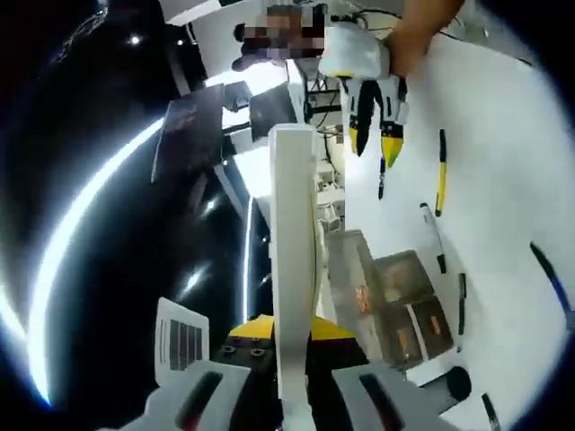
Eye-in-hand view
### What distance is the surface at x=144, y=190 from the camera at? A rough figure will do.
74 inches

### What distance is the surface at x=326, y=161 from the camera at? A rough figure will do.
186 inches

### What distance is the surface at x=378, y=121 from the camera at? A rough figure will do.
15 inches

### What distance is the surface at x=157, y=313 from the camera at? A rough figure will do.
53 inches

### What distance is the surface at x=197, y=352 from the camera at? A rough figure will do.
66 inches

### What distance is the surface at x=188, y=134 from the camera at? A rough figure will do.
28 inches

